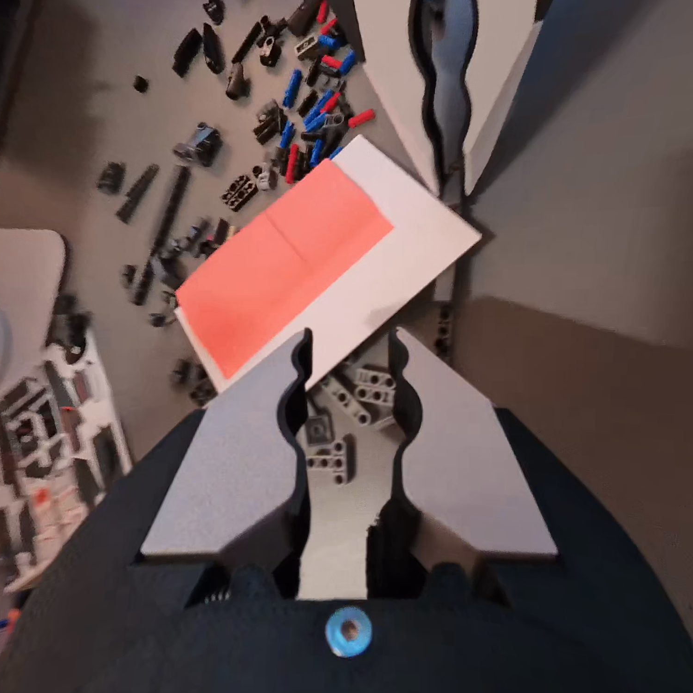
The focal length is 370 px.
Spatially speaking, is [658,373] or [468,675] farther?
[658,373]

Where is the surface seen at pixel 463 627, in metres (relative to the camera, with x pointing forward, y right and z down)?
(0.047, 0.015, 0.037)

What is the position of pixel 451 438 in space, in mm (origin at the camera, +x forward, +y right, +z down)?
(83, 24, 21)

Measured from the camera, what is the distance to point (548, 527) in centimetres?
6.3

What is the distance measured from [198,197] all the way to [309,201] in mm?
99

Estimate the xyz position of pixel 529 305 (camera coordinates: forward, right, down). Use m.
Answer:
(0.174, 0.085, -0.018)

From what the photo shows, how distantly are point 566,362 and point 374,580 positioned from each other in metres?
0.135

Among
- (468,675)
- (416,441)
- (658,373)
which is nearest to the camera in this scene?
(468,675)

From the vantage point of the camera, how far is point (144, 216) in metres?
0.288

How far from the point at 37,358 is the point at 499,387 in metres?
0.343

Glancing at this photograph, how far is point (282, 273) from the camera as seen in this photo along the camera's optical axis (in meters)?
0.211

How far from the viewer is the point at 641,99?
173mm

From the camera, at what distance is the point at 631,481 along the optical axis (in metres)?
0.145

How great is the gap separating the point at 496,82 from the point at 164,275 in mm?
209

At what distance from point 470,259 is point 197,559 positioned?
173mm

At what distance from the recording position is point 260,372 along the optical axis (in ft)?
0.350

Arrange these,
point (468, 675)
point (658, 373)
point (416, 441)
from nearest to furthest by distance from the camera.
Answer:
point (468, 675) < point (416, 441) < point (658, 373)

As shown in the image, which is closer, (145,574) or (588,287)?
(145,574)

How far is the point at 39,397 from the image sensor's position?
293 millimetres

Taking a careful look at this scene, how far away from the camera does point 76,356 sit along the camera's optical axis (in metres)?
0.286

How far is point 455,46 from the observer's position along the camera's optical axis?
21.5 centimetres

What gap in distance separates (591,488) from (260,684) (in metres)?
0.157

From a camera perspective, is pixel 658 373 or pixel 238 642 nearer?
pixel 238 642
